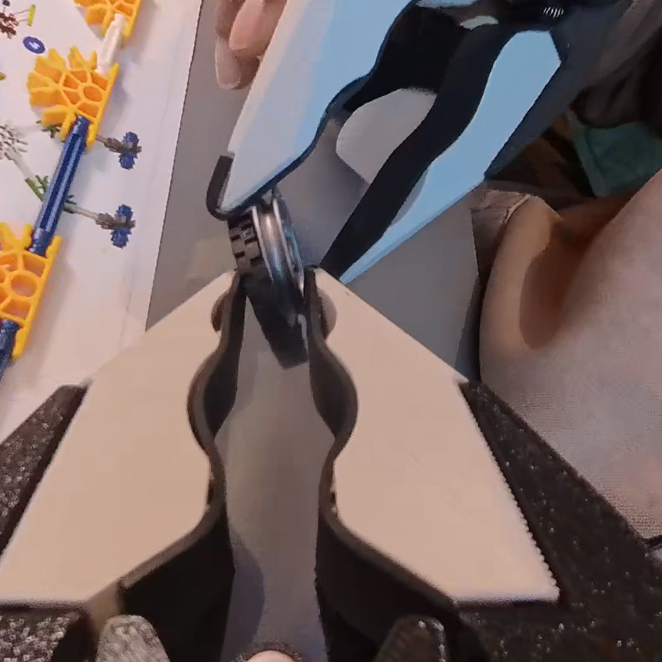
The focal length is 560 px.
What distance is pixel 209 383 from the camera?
9.6 centimetres

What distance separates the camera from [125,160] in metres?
0.18

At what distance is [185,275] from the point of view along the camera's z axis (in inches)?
7.01

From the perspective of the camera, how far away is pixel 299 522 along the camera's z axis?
0.551 ft

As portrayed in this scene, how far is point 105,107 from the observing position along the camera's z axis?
0.585 ft

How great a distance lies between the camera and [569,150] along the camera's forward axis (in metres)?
1.86

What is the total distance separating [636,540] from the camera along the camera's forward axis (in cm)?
7.4
